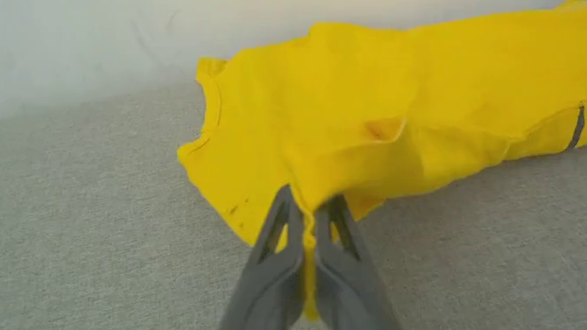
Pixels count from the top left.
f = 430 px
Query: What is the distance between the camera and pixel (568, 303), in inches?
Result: About 8 inches from the camera.
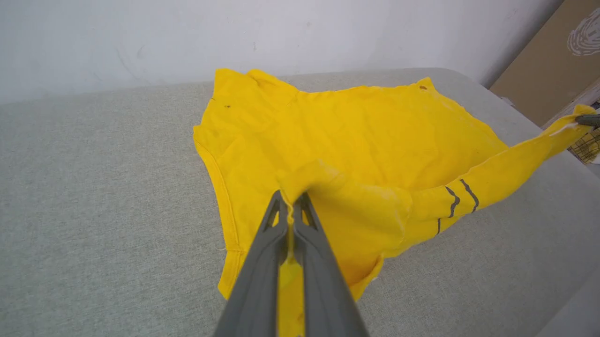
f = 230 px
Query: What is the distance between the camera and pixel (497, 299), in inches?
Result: About 9 inches from the camera.
